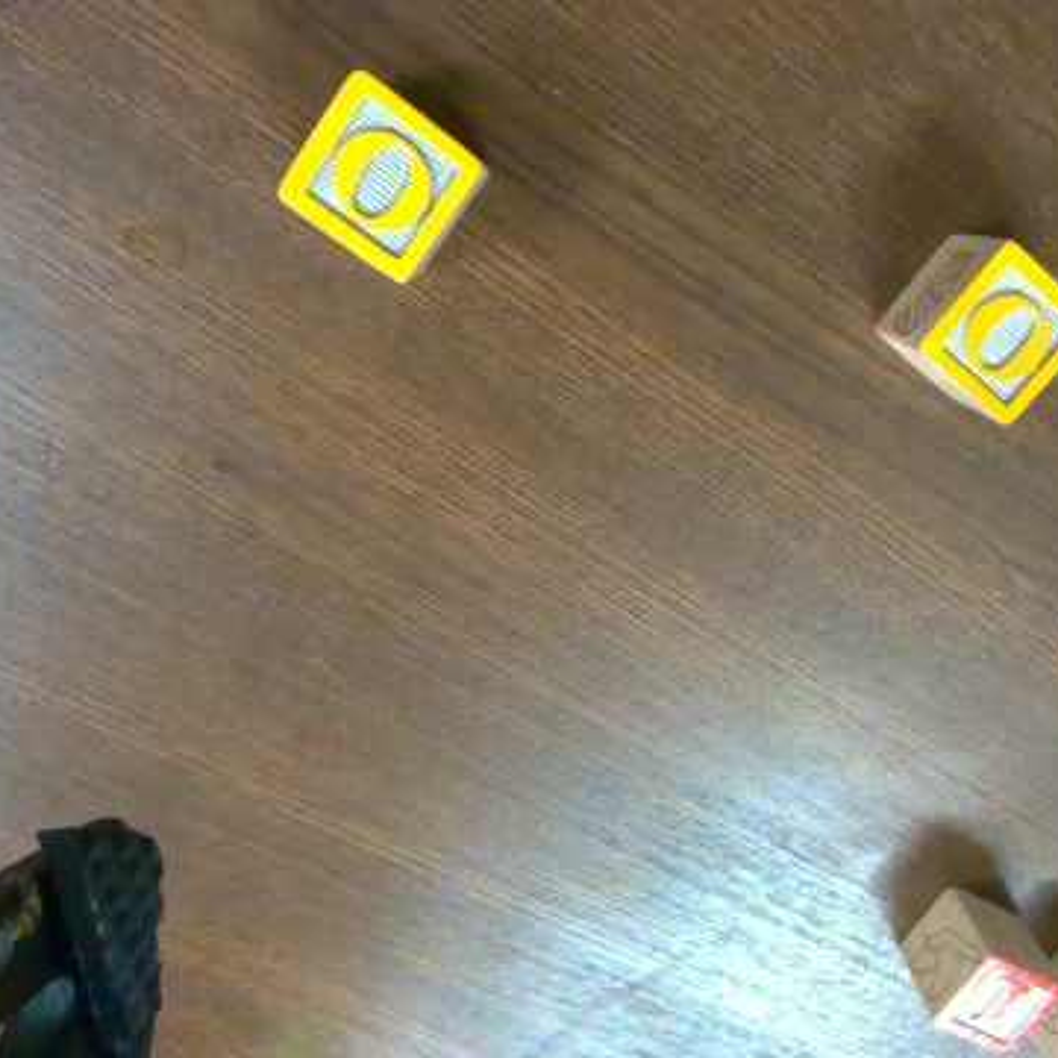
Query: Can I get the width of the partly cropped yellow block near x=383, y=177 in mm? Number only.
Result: 32
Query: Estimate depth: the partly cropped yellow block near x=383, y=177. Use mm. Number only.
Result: 191
